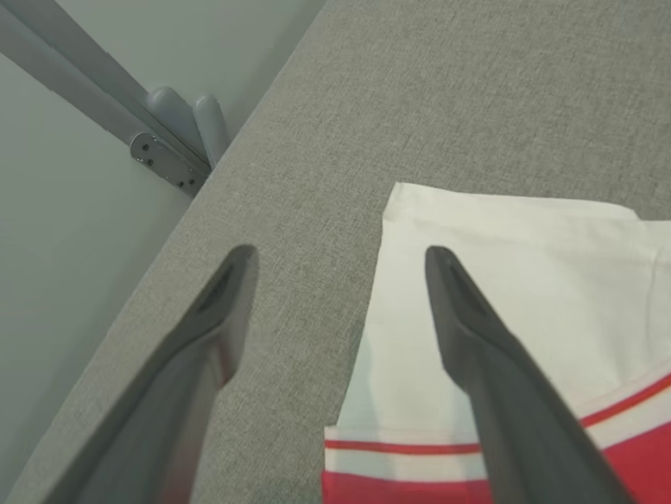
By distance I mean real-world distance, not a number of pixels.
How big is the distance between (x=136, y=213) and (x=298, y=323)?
0.417 metres

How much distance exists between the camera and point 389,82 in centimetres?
25.1

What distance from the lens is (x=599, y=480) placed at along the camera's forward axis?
0.185 feet

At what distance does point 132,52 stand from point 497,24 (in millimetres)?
400

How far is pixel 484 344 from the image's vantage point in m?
0.079

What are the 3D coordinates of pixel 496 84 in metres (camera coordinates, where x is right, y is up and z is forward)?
(0.087, 0.090, 0.224)

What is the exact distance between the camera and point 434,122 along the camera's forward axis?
22.9cm

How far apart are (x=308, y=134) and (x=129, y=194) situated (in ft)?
1.167

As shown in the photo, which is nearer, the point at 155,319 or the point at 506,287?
the point at 506,287

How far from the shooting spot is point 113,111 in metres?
0.463

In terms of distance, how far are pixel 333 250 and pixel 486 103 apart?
4.42 inches

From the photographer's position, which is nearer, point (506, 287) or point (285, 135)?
point (506, 287)

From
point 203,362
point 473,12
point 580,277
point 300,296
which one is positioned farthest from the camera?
point 473,12

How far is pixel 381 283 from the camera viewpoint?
20.2cm

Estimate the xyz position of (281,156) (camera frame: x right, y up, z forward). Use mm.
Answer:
(-33, 59, 260)

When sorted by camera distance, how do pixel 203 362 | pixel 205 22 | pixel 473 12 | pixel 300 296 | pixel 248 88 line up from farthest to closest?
pixel 248 88, pixel 205 22, pixel 473 12, pixel 300 296, pixel 203 362

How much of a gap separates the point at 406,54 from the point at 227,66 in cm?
39.5

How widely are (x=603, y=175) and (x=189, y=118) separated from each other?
492 millimetres

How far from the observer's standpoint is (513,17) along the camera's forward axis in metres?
0.237

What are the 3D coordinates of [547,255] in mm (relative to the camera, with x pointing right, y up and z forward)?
(91, -1, 182)

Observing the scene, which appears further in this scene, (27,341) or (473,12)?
(27,341)

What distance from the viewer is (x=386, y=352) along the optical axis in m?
0.192

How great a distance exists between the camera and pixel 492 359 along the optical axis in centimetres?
7.6
